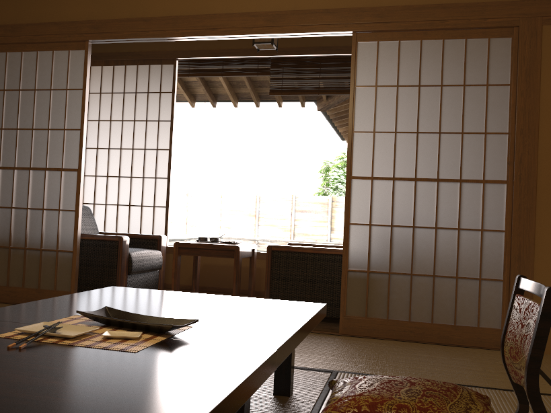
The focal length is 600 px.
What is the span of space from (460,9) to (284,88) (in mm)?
2285

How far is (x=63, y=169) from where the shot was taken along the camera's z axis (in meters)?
4.28

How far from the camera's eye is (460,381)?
2782 millimetres

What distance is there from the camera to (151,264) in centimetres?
497

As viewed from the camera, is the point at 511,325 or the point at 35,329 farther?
the point at 511,325

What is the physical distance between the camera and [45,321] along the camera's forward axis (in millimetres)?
1767

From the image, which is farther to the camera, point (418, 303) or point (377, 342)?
point (418, 303)

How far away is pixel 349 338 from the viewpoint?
12.1 feet

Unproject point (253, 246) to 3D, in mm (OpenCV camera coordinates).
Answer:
(-180, 332, 4951)

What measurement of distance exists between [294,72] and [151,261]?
226cm

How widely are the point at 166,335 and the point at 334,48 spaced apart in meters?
4.40

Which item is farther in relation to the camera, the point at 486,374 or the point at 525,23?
the point at 525,23

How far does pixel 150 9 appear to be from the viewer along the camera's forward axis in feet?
13.6

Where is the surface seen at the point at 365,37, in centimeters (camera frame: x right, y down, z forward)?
(58, -109, 386)

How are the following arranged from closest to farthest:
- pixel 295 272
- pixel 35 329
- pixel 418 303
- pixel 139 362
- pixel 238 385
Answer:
pixel 238 385
pixel 139 362
pixel 35 329
pixel 295 272
pixel 418 303

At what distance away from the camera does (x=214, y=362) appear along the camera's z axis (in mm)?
1375

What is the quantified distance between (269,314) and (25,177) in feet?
21.7

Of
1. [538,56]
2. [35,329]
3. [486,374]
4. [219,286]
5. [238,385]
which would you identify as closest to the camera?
[238,385]

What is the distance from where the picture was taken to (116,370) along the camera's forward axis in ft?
4.09

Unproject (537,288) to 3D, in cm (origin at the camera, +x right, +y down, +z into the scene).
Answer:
(82, 26, 191)

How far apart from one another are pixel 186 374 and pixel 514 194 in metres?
2.87

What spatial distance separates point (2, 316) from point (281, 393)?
1.11m

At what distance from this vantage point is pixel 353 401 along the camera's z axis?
182 centimetres
